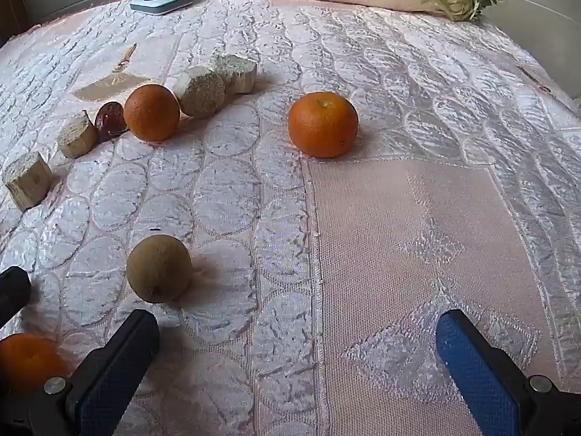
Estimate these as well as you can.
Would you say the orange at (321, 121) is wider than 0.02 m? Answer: Yes
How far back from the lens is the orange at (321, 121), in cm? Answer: I'd say 14.2 cm.
